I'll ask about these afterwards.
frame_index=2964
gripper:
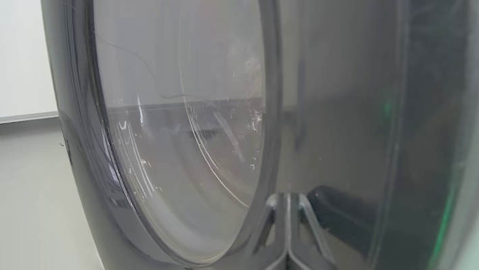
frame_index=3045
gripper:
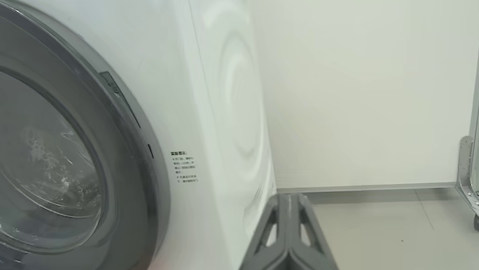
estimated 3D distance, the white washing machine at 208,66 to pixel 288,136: 59.8 cm
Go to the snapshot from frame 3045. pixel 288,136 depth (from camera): 101.4 cm
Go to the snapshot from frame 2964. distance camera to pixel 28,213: 81.0 cm
